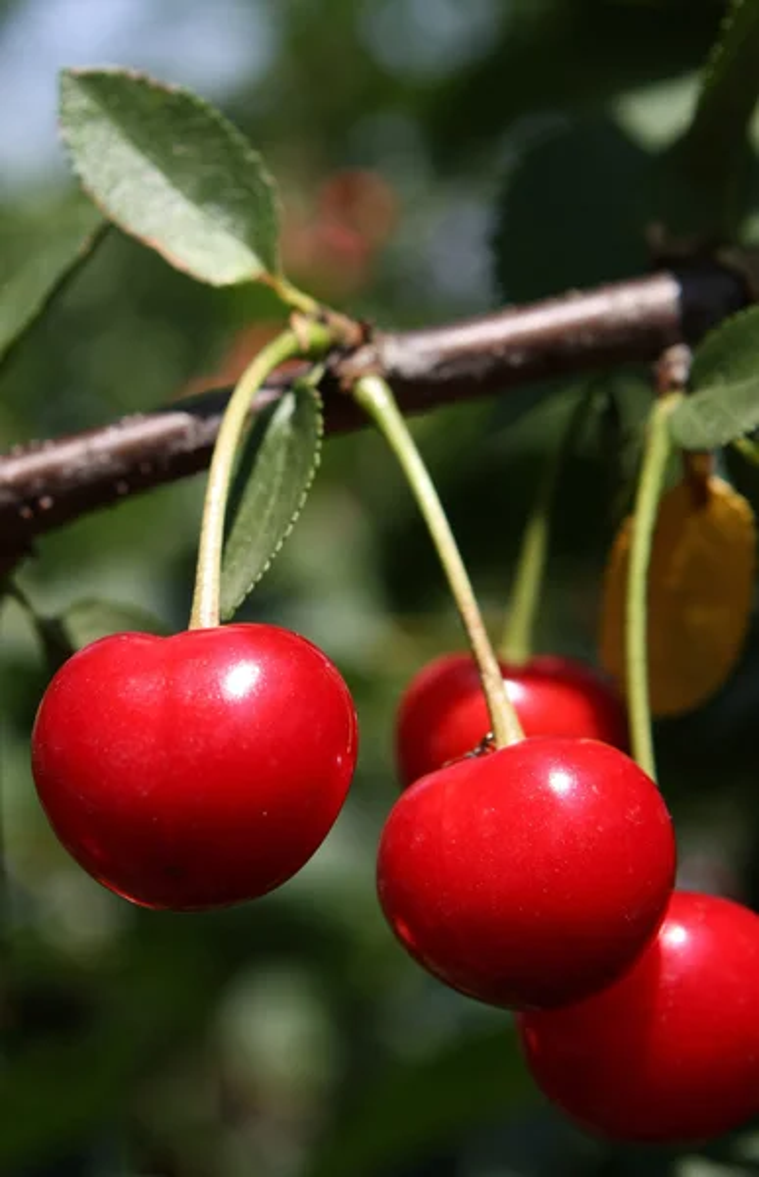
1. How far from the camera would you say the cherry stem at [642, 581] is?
Roughly 17.6cm.
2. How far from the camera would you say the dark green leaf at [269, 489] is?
Roughly 17.2cm.
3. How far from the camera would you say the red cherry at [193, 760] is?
Roughly 15.0cm.
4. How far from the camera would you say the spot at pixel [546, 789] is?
Roughly 15.4cm.
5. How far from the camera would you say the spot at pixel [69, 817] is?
Roughly 15.3cm.
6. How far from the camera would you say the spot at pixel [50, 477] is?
Roughly 18.3cm.
